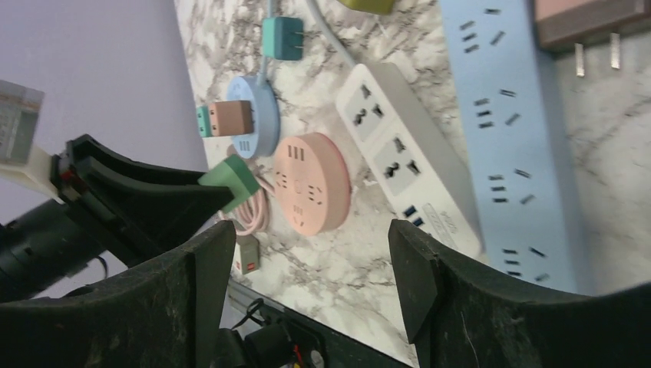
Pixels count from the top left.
Query: If the white power strip were pushed straight away from the round blue socket, which way would it move from the camera's view, right or left?
[1] left
[2] right
Result: [2]
Query: Pushing the white power strip away from the round blue socket: left or right, camera view?
[1] right
[2] left
Result: [1]
Query: If a radar at the camera scanned the scene, which of the white power strip or the round blue socket would give the longer echo delay?
[1] the round blue socket
[2] the white power strip
Result: [1]
